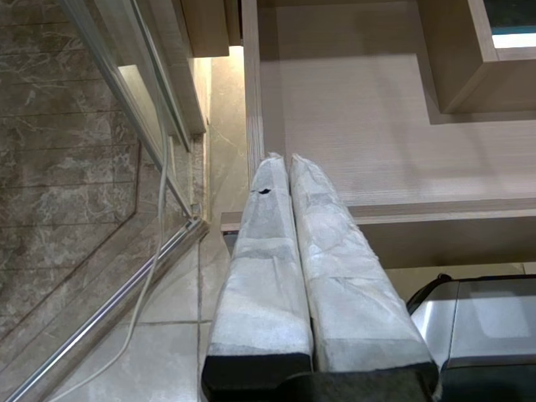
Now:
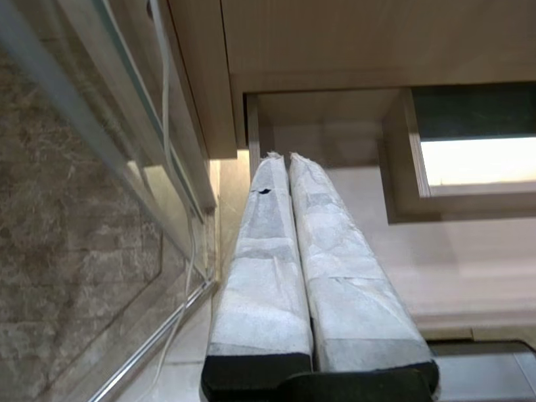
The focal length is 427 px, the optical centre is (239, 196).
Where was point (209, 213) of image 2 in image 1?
[197, 140]
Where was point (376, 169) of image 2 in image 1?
[412, 57]
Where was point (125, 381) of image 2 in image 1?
[87, 344]
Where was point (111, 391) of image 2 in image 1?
[67, 357]
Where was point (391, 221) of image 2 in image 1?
[433, 121]
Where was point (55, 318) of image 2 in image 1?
[2, 267]
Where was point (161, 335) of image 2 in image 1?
[133, 287]
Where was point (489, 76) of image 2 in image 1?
out of view
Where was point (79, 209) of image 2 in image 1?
[38, 140]
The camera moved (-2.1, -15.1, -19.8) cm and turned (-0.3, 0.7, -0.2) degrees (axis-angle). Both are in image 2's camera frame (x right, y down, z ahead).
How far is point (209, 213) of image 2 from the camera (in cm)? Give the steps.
Match in image 1: (197, 140)
Lens distortion: small
Without the rotation = (197, 140) rotated by (0.3, -0.7, 0.2) degrees = (192, 137)
Parallax in y = 137 - 213 = -76 px
Pixels from centre = 137 - 196 = -59 px
Depth = (focal length · move down - pixels from centre · move ahead) / parallax = (427 · (-15.1) - (-59) · (-19.8)) / (-76) = (-6447.7 - 1168.2) / (-76) = -7615.9 / (-76) = 100.2 cm
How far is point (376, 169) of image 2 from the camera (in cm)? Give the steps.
Match in image 1: (412, 57)
Lens distortion: small
Without the rotation = (412, 57) rotated by (0.3, -0.7, 0.2) degrees = (407, 56)
Parallax in y = 56 - 169 = -113 px
Pixels from centre = 56 - 196 = -140 px
Depth = (focal length · move down - pixels from centre · move ahead) / parallax = (427 · (-15.1) - (-140) · (-19.8)) / (-113) = (-6447.7 - 2772) / (-113) = -9219.7 / (-113) = 81.6 cm
